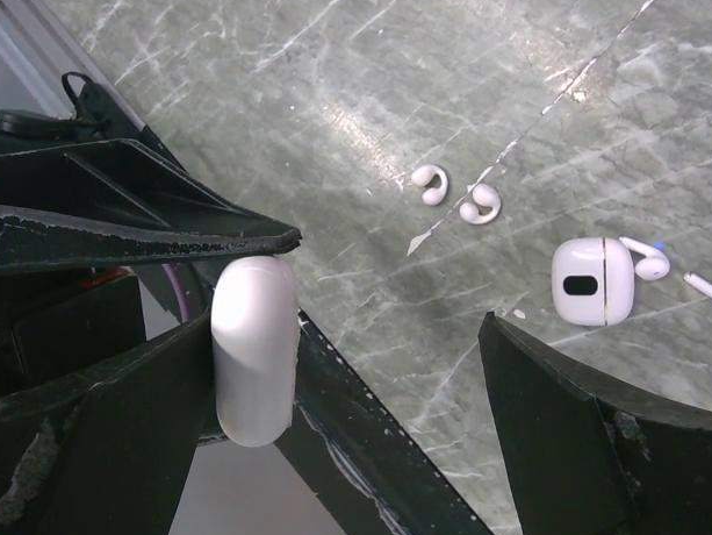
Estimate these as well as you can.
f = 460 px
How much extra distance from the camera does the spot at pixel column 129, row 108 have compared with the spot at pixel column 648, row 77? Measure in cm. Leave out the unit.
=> 19.2
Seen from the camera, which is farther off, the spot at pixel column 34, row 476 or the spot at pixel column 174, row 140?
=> spot at pixel column 174, row 140
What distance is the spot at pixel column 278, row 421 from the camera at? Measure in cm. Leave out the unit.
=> 14.7
